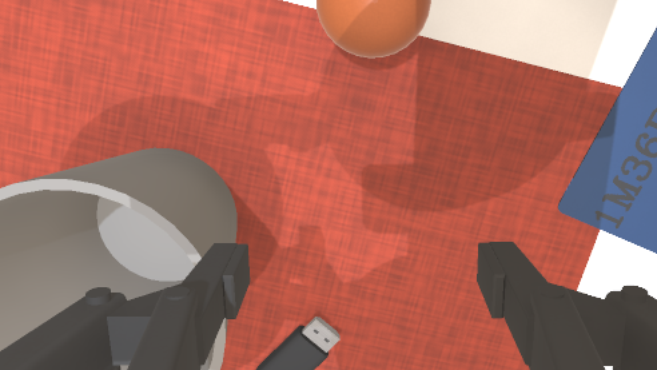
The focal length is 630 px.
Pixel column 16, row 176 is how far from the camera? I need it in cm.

The camera is 26.1cm from pixel column 16, row 176.

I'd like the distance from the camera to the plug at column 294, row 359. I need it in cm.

About 26.9cm.

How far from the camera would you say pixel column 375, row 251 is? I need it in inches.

That's 10.4in.

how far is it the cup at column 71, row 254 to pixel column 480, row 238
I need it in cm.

Just about 16.3cm.

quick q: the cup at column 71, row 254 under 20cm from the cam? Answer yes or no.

no

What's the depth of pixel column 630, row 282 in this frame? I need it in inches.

That's 10.4in.

